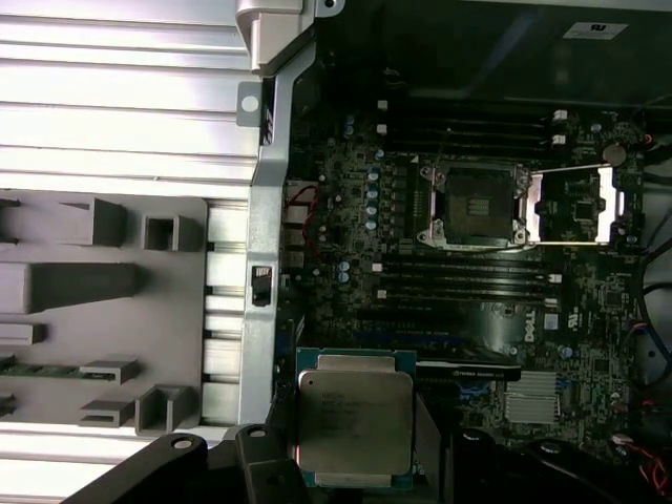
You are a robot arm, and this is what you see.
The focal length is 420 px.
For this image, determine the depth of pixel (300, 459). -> 15.4 cm
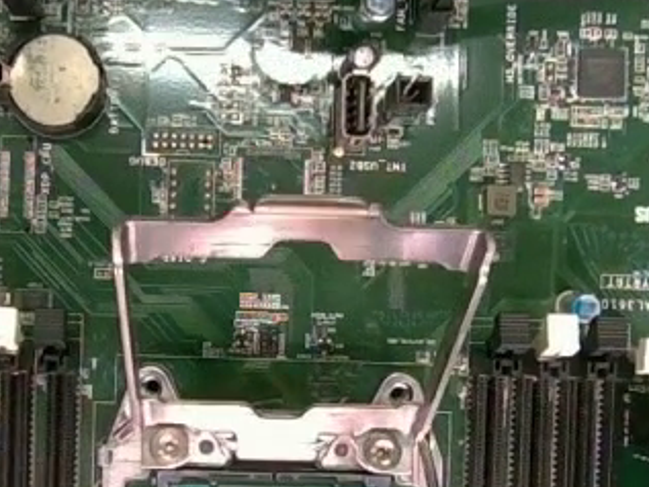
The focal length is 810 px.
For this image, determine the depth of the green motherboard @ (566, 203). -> 19.5 cm
